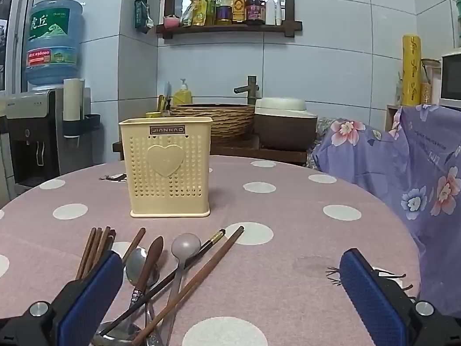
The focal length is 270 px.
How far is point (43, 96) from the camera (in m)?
0.821
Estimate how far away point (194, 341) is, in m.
0.197
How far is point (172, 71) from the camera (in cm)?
140.2
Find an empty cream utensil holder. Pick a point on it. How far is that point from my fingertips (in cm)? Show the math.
Where the fingertips would meet: pixel (233, 249), depth: about 12.9 cm
Empty cream utensil holder: pixel (168, 172), depth: about 40.7 cm
Ahead = object depth - fingertip depth = 40.7 - 12.9 = 27.8 cm
Right of the fingertips: about -9.7 cm
Down from the fingertips: about -4.0 cm
Straight-line distance = sqrt(ahead^2 + right^2 + down^2) = sqrt(27.8^2 + (-9.7)^2 + (-4.0)^2) = 29.7 cm
